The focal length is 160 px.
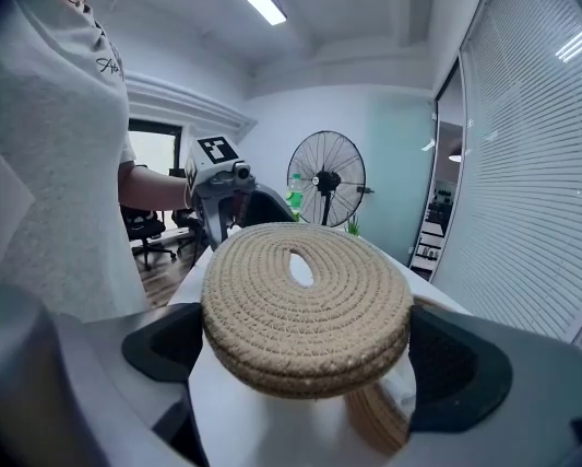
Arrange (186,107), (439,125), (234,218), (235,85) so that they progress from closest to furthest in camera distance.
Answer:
(234,218) → (439,125) → (186,107) → (235,85)

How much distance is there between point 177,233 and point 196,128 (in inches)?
64.99

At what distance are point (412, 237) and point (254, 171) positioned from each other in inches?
105.70

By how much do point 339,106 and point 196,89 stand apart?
211.9 cm

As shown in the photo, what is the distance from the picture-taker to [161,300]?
1252 millimetres

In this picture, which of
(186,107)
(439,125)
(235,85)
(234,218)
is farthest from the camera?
(235,85)

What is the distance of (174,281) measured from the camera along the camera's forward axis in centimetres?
151.0

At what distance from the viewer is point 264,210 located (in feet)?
0.94

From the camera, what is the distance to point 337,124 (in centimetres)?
192.2

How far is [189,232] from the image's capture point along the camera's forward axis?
2.34 metres

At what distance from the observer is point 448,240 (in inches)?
36.62

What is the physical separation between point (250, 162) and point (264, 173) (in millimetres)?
398

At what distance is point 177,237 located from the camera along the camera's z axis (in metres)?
2.29

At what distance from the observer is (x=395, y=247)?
197.6 cm

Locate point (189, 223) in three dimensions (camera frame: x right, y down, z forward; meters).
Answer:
(-1.326, -0.119, 1.992)

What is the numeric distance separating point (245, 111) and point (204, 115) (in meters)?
0.84

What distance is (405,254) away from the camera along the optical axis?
1.93 m

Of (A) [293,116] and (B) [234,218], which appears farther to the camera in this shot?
(A) [293,116]

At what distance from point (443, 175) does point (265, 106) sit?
111.36 inches

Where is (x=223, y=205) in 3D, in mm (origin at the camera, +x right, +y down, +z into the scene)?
(-103, -42, 240)

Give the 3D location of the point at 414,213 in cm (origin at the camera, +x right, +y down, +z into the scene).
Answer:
(155.2, -23.8, 176.0)

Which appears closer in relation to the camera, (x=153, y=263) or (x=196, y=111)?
(x=153, y=263)

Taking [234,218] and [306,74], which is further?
[306,74]
